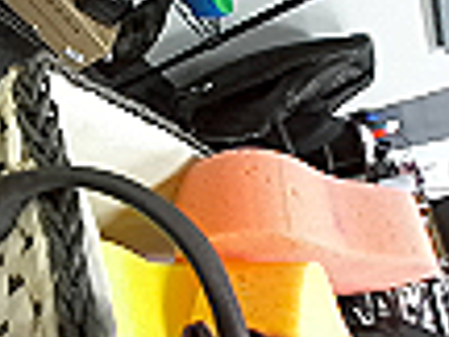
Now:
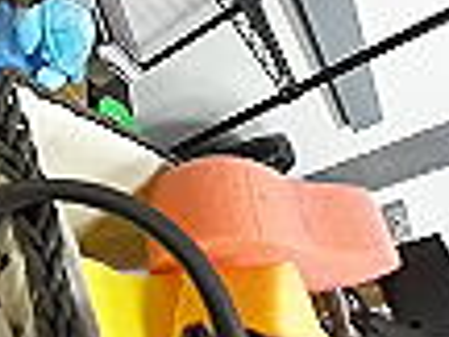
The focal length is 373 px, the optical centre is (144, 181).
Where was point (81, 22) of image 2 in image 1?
out of view
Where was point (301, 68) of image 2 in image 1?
out of view
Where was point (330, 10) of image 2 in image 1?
out of view
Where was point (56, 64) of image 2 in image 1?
out of view
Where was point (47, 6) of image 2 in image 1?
out of view
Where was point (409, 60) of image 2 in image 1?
out of view
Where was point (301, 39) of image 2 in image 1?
out of view
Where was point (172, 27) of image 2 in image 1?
out of view
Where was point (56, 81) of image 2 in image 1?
out of view
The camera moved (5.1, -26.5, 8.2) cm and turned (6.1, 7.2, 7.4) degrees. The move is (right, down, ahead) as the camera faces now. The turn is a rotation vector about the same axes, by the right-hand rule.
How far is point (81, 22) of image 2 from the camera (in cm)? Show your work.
Same point in image 1: out of view, so can't triangulate
Depth by eye ≈ 66.5 cm
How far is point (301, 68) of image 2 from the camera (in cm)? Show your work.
Same point in image 1: out of view, so can't triangulate
Depth by eye ≈ 123.2 cm
